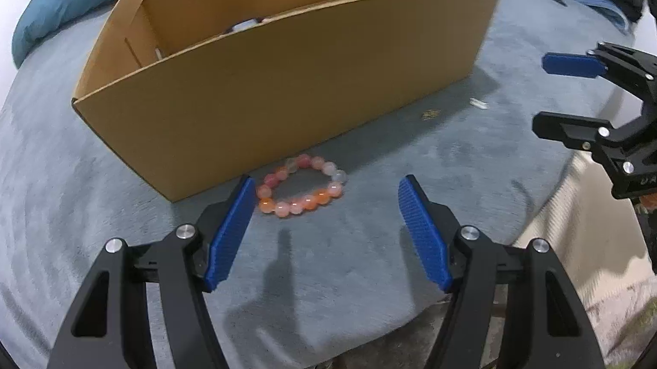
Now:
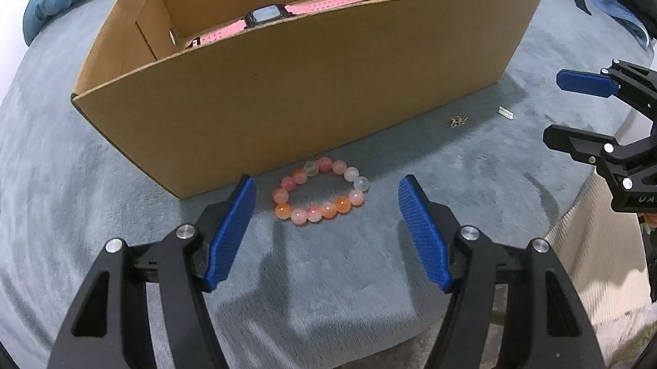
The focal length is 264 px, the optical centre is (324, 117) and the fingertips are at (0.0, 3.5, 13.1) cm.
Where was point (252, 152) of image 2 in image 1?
[236, 151]
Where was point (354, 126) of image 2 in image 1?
[328, 122]
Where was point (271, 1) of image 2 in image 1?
[250, 16]
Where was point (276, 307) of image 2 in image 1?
[264, 298]
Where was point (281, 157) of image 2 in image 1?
[264, 156]
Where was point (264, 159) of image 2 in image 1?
[249, 159]
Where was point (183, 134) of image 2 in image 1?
[172, 135]
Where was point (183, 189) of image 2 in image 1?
[175, 192]
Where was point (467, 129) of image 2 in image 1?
[439, 121]
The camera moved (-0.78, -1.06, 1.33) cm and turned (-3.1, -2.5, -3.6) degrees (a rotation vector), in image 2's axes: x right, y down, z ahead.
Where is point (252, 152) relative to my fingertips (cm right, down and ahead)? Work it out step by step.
In image 1: (236, 151)
Lens distortion: small
Without the rotation = (236, 151) rotated by (3.1, 2.5, 3.6) degrees = (248, 131)
Shift in y = 131 − 152 = -21 px
Pixels from centre = 131 − 117 = 14 px
Depth = (focal length × move down − pixels from centre × move ahead) / shift = (264 × (-1.06) − 14 × 1.33) / (-21) = (-279.84 − 18.62) / (-21) = -298.46 / (-21) = 14.2 cm
Right of the camera = (x − centre x) × depth / focal length = (252 − 324) × 14.2 / 264 = -3.9 cm
Down from the camera = (y − centre y) × depth / focal length = (152 − 117) × 14.2 / 264 = 1.9 cm
Offset = (right, down, depth) − fingertips = (-3.9, 1.9, 14.2) − (0.0, 3.5, 13.1) = (-3.9, -1.6, 1.1) cm
If I closed now, would that point be between the fingertips? no
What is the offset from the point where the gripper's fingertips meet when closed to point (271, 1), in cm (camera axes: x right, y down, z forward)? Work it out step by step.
In image 1: (250, 16)
Lens distortion: small
Without the rotation = (250, 16) rotated by (3.1, 2.5, 3.6) degrees = (268, -4)
Shift in y = -4 − 1 = -5 px, too small to triangulate
Depth ≈ 29.0 cm
Right of the camera ≈ -6.3 cm
Down from the camera ≈ -13.8 cm
Offset = (right, down, depth) − fingertips = (-6.3, -13.8, 29.0) − (0.0, 3.5, 13.1) = (-6.3, -17.3, 15.9) cm
If I closed now, would that point be between the fingertips? no
